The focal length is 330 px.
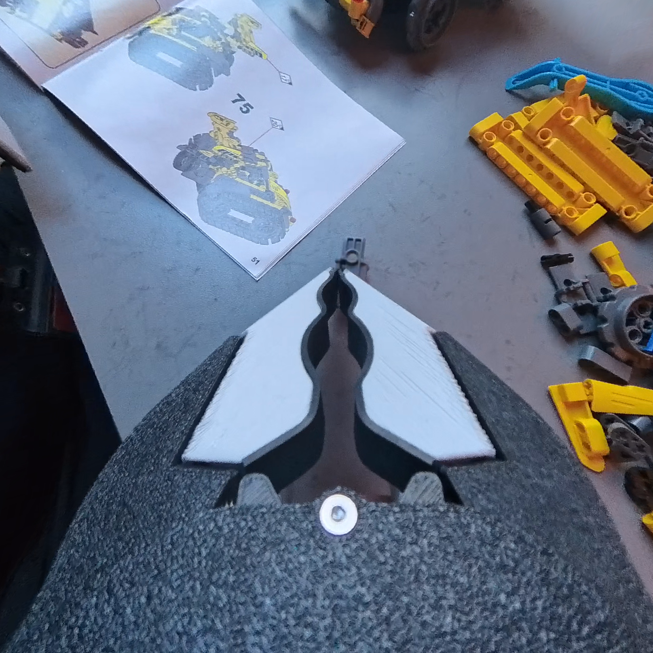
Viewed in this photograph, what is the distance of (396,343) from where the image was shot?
0.306 feet

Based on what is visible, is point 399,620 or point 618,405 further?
point 618,405

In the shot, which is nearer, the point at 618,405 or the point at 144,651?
the point at 144,651

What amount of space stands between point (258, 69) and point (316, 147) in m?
0.061

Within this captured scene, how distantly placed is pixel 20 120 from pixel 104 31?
7.6 cm

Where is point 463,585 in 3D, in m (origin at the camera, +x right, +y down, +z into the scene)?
(0.019, 0.035, 0.046)

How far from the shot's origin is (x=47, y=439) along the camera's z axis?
20.1cm

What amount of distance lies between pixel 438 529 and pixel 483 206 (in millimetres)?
180

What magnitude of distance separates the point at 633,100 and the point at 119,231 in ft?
1.035

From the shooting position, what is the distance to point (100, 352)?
0.517 feet

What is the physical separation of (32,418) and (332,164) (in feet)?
0.735

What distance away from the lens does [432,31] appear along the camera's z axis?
199 millimetres

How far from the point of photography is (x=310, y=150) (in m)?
0.186

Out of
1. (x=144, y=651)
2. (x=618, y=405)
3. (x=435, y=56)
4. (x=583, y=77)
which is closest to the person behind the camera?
(x=144, y=651)

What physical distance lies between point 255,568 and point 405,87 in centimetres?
25.4

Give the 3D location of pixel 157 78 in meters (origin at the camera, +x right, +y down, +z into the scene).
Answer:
(-0.095, -0.142, 0.181)

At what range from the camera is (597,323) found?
0.159 meters

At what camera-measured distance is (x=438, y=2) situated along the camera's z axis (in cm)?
18.4

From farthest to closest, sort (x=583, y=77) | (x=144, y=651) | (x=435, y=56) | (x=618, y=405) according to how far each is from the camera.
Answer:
1. (x=435, y=56)
2. (x=583, y=77)
3. (x=618, y=405)
4. (x=144, y=651)

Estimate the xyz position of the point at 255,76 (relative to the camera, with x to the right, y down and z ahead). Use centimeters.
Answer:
(-4.2, -15.2, 18.9)

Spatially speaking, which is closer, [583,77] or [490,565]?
[490,565]

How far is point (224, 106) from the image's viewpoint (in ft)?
0.605

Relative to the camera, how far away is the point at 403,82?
0.204 metres
